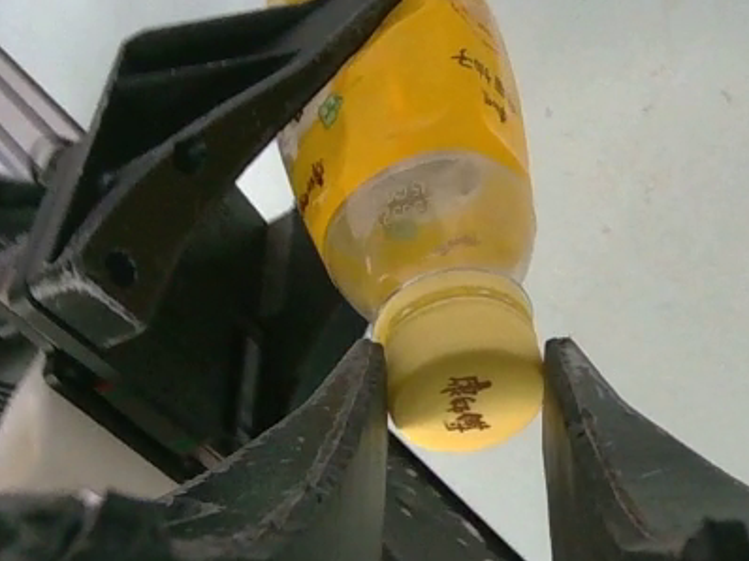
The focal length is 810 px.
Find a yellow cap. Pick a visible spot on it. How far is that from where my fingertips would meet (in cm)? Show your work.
Where the fingertips would meet: at (465, 355), depth ≈ 14.9 cm
Yellow cap: at (454, 326), depth ≈ 13.7 cm
Ahead = object depth − fingertip depth = 13.7 − 14.9 = -1.2 cm
Right of the fingertips ≈ -0.2 cm
Down from the fingertips ≈ -0.6 cm
Total distance = √(ahead² + right² + down²) = √((-1.2)² + (-0.2)² + (-0.6)²) = 1.4 cm
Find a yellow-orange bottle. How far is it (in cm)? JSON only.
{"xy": [405, 151], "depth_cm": 17.5}
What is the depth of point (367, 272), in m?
0.168
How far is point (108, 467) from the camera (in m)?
0.176
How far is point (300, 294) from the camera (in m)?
0.233
